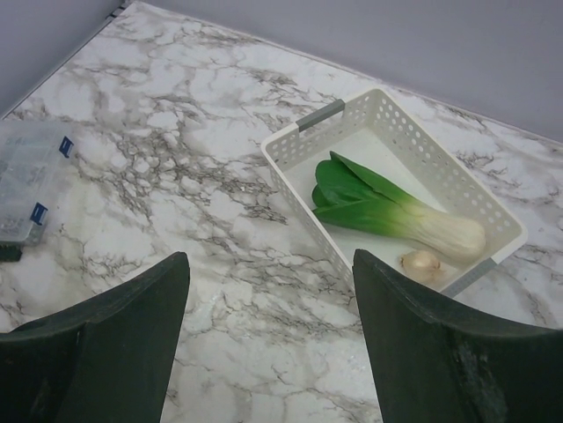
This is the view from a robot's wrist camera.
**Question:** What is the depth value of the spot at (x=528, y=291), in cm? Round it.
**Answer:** 46 cm

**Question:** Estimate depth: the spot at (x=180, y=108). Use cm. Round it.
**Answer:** 61 cm

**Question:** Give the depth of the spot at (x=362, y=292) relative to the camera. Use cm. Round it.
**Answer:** 13 cm

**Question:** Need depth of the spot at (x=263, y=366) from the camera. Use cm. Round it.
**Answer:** 43 cm

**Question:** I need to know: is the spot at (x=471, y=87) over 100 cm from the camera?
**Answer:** No

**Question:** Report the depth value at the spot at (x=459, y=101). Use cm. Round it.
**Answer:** 60 cm

